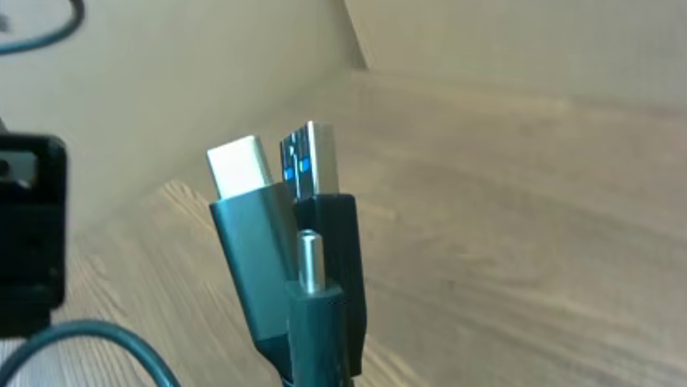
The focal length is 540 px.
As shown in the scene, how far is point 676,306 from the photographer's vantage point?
0.35 meters

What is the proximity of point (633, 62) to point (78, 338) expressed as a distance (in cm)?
66.3

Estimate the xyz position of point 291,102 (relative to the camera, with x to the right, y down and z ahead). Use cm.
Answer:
(-9.5, -16.5, 99.8)

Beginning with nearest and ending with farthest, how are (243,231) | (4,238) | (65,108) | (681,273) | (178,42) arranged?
(243,231)
(4,238)
(681,273)
(65,108)
(178,42)

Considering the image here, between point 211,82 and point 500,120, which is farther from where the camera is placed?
point 211,82

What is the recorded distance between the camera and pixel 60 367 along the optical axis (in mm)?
562

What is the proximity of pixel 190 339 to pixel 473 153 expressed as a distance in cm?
36.3

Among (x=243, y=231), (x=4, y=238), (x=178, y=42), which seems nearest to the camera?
(x=243, y=231)

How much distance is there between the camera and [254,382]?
17.21 inches

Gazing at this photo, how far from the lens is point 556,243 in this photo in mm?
441

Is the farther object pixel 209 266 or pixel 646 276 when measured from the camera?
pixel 209 266

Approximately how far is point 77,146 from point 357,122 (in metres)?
0.43

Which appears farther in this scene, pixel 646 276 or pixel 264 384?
pixel 264 384

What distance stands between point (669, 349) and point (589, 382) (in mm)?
54

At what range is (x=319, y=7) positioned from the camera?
97.3 centimetres

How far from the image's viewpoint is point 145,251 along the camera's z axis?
72.0 cm

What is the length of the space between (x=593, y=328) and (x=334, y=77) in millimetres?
757

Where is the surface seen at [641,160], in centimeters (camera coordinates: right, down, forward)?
(27.0, -3.0, 48.8)

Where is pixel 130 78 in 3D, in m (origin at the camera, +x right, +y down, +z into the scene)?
(-0.332, -0.177, 0.850)

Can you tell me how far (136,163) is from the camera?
2.903ft

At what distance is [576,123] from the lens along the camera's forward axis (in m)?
0.58

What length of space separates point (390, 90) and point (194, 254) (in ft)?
1.33

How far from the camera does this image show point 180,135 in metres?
0.91
